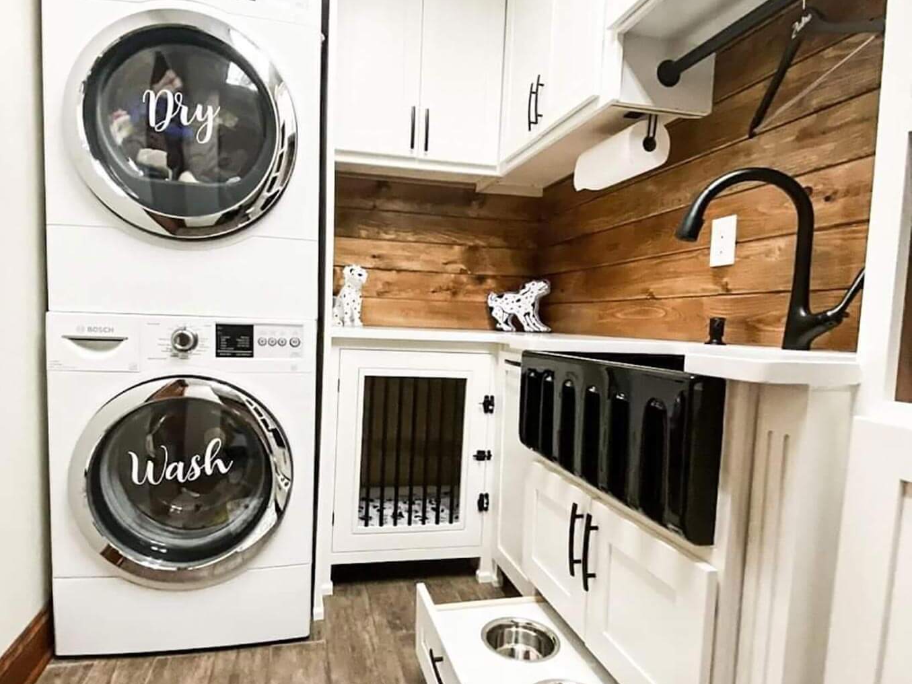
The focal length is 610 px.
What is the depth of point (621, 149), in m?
1.716
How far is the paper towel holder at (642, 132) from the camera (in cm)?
166.1
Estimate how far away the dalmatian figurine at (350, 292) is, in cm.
230.3
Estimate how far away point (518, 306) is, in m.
2.463
